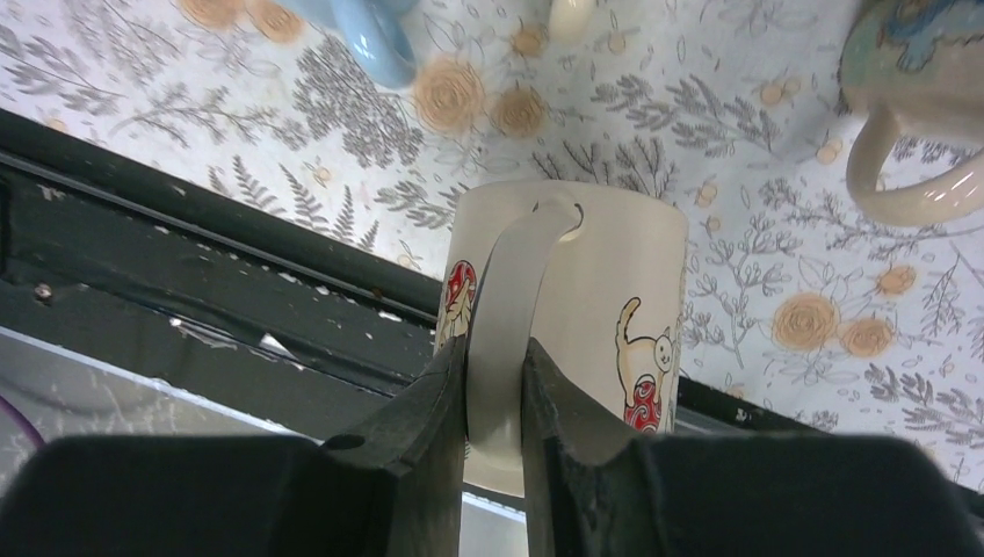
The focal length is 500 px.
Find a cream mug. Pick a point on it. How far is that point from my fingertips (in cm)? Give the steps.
Where the fingertips would meet: pixel (494, 346), depth ≈ 14.9 cm
Cream mug: pixel (565, 273), depth ≈ 16.6 cm
Forward = object depth − fingertip depth = 16.6 − 14.9 = 1.7 cm
Right of the fingertips ≈ 2.3 cm
Down from the fingertips ≈ -2.2 cm
Total distance = √(forward² + right² + down²) = √(1.7² + 2.3² + (-2.2)²) = 3.6 cm
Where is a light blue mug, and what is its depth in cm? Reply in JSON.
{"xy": [363, 28], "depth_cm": 21.1}
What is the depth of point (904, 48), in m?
0.211
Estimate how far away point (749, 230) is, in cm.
29.9
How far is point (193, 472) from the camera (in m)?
0.032
